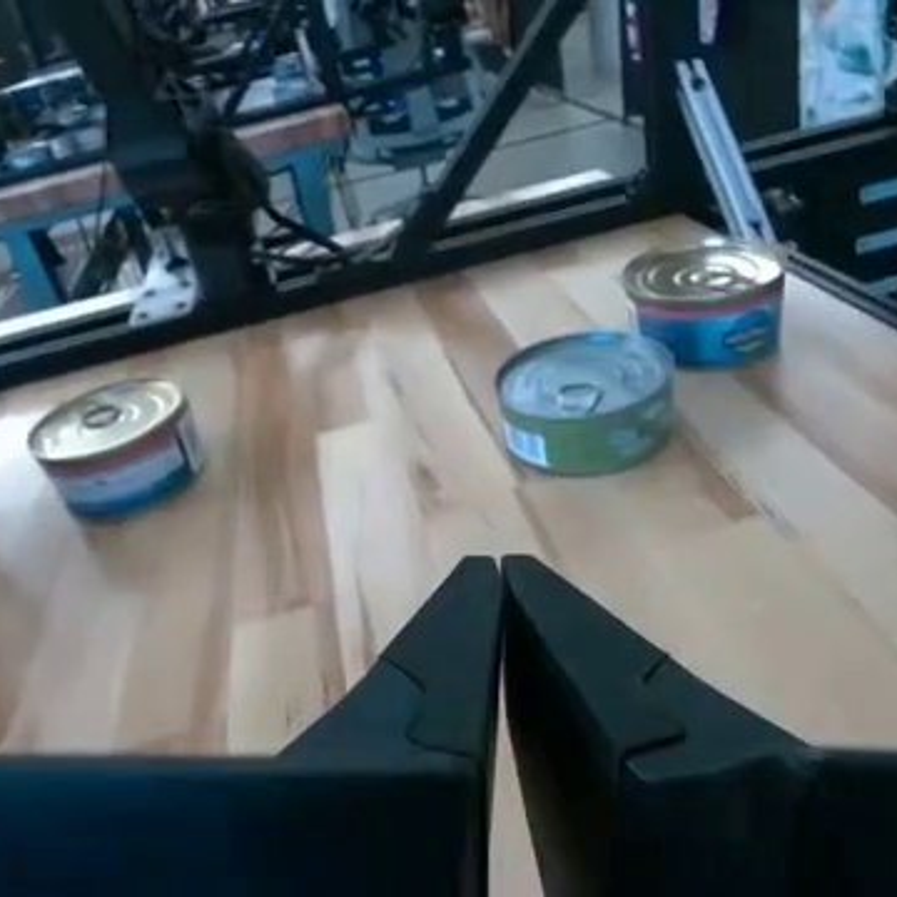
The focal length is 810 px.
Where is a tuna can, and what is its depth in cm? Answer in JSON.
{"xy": [113, 444], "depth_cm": 40.9}
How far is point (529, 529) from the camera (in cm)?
34.9
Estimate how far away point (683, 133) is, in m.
0.62
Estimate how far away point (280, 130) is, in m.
1.65
